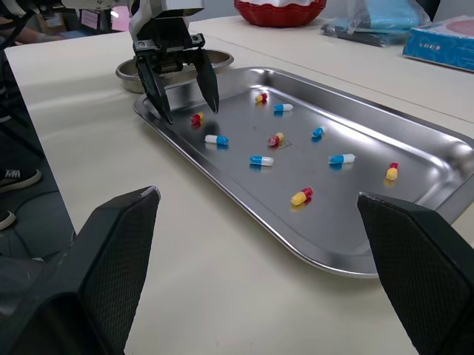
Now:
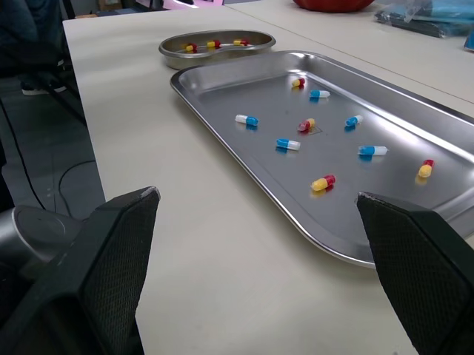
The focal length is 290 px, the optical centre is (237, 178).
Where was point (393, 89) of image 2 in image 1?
[351, 99]
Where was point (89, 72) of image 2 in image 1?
[41, 100]
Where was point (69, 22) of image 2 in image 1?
[11, 49]
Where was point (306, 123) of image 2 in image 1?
[276, 138]
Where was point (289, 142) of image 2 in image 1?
[263, 158]
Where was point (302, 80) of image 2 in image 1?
[264, 95]
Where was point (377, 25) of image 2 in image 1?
[324, 38]
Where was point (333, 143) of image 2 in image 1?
[304, 155]
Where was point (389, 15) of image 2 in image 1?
[334, 28]
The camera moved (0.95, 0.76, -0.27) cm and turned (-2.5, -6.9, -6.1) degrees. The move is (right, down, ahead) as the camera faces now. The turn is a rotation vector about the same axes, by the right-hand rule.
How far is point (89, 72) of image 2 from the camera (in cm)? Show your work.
Same point in image 1: (41, 100)
Lens distortion: small
With the camera's turn undone = (41, 100) rotated by (2.5, 6.9, 6.1) degrees = (95, 74)
Disparity in x = 95 − 89 = 6 px, too small to triangulate
Estimated depth ≈ 41.1 cm
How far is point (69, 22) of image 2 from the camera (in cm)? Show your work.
Same point in image 1: (11, 49)
Lens distortion: small
With the camera's turn undone = (11, 49) rotated by (2.5, 6.9, 6.1) degrees = (73, 24)
Disparity in x = 73 − 69 = 4 px, too small to triangulate
Estimated depth ≈ 63.7 cm
